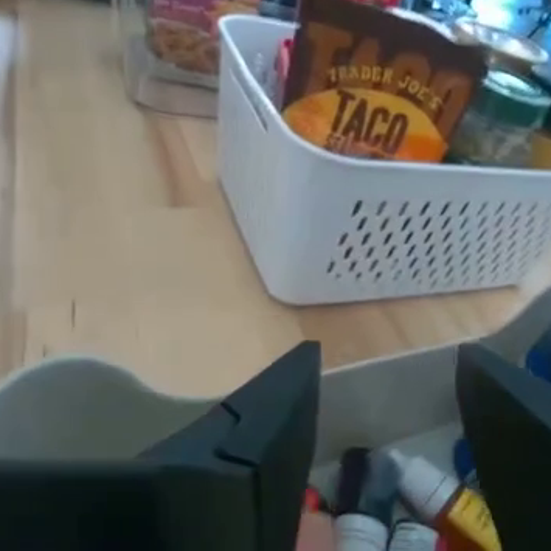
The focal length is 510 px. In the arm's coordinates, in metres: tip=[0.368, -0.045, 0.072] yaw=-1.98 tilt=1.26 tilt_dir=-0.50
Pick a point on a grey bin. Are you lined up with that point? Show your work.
Grey bin: at (47, 399)
Where the gripper would land if it went straight down: (320, 513)
Error right in the image ≈ -0.067 m
Error up in the image ≈ -0.015 m (measured parallel to the ground, though from here the point appears above the landing spot)
Image right, in the arm's axes = (cos(yaw), sin(yaw)) = (cos(-1.98), sin(-1.98)) = (-0.398, -0.917)
Image up, in the arm's axes = (-sin(yaw), cos(yaw)) = (0.917, -0.398)
Move = error right * image right + error up * image up = -0.067 * (-0.398, -0.917) + (-0.015) * (0.917, -0.398) = (0.013, 0.067) m
Target = tip + move = (0.368, -0.045) + (0.013, 0.067) = (0.381, 0.022) m
Length of the move = sqrt(0.013^2 + 0.067^2) = 0.068 m
Lined up (within 0.02 m)? 0.068 >= 0.02, so no
